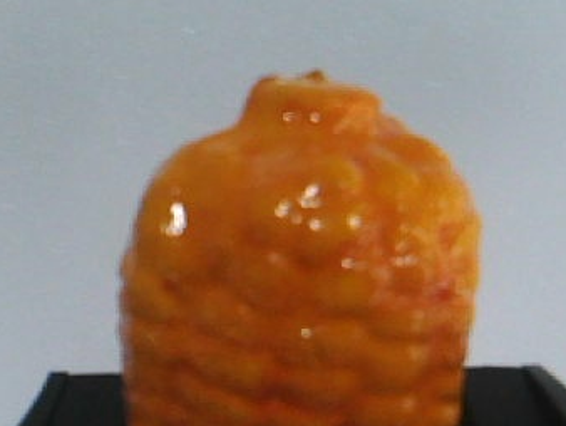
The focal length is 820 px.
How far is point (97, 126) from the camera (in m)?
0.23
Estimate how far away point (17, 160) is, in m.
0.23
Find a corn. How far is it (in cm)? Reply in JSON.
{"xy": [300, 265], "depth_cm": 8.5}
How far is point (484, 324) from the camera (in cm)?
22.7
